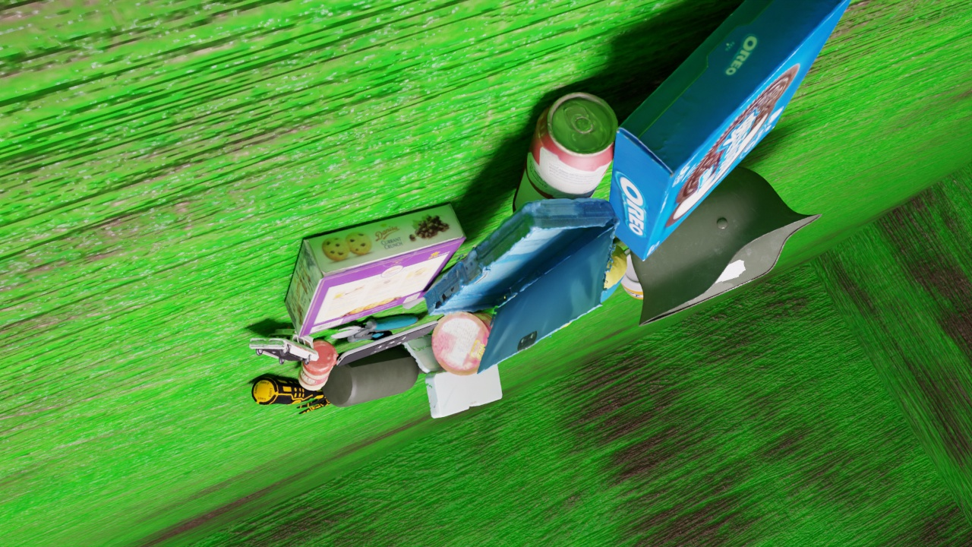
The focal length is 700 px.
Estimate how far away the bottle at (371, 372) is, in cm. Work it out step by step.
Opposite edges: (323, 393), (416, 363)
Actual size ~ 14.8 cm
Apparent size = sqrt((416 - 323)**2 + (393 - 363)**2) = 98 px
Distance = focal length * actual size / apparent size = 700 * 14.8 / 98 = 105.7 cm
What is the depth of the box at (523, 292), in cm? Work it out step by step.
Opposite edges: (460, 311), (598, 198)
Actual size ~ 16.5 cm
Apparent size = sqrt((598 - 460)**2 + (311 - 198)**2) = 178 px
Distance = focal length * actual size / apparent size = 700 * 16.5 / 178 = 64.9 cm
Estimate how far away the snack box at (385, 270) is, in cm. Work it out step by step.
Opposite edges: (286, 294), (464, 237)
Actual size ~ 17.9 cm
Apparent size = sqrt((464 - 286)**2 + (294 - 237)**2) = 187 px
Distance = focal length * actual size / apparent size = 700 * 17.9 / 187 = 67.0 cm
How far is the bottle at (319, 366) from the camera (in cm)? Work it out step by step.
Opposite edges: (330, 343), (305, 389)
Actual size ~ 6.7 cm
Apparent size = sqrt((330 - 305)**2 + (389 - 343)**2) = 52 px
Distance = focal length * actual size / apparent size = 700 * 6.7 / 52 = 90.2 cm
